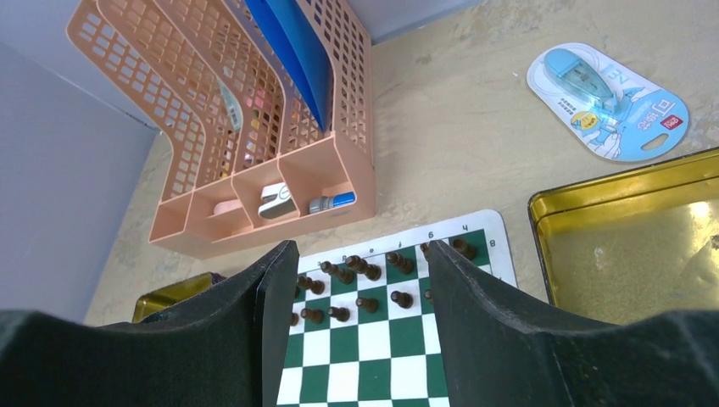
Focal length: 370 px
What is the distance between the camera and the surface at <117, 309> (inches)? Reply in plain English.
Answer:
The surface at <117, 309> is at a depth of 26.1 in.
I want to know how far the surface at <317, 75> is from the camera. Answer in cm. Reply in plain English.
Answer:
From where the picture was taken, the surface at <317, 75> is about 46.7 cm away.
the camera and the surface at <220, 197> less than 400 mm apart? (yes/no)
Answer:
no
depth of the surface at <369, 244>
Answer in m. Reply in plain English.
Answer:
The surface at <369, 244> lies at roughly 0.427 m from the camera.
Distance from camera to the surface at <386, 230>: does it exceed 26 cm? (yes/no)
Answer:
yes
